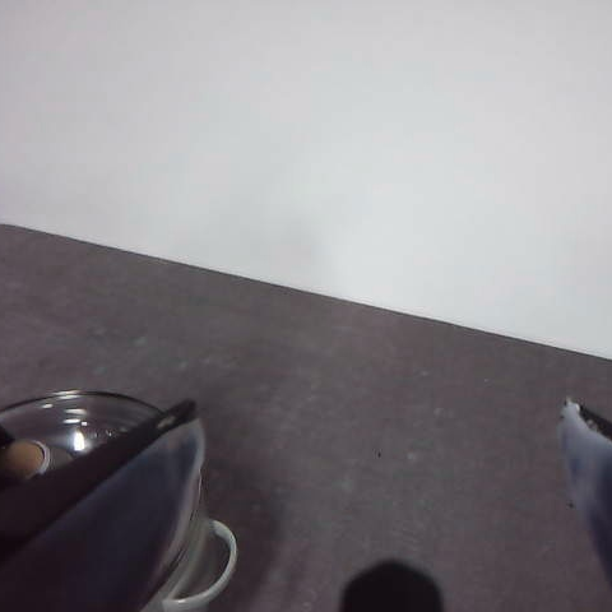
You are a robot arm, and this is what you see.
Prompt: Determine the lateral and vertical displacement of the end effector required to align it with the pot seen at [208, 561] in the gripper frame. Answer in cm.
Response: left 13.6, down 28.0

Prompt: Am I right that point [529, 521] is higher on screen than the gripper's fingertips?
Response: no

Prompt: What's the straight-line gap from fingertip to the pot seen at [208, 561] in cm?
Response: 38.9

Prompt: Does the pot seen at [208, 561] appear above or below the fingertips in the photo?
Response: below

